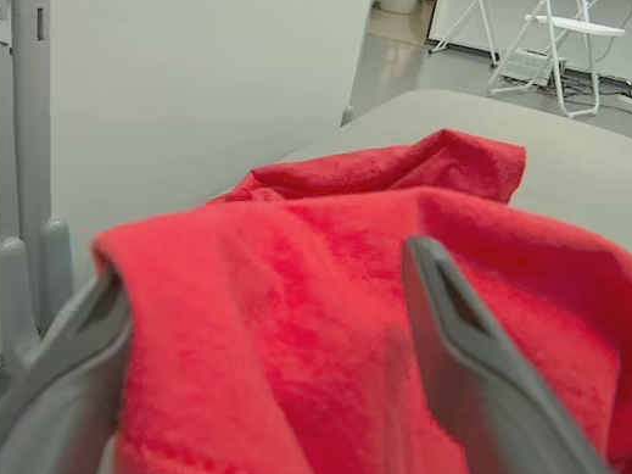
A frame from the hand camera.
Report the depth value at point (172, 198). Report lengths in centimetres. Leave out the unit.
97.0
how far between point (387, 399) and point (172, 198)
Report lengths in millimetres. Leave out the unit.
889
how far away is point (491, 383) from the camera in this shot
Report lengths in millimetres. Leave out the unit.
81
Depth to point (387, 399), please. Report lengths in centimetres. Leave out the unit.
12.1
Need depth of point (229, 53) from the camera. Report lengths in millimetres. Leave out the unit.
973
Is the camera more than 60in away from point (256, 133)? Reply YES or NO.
NO
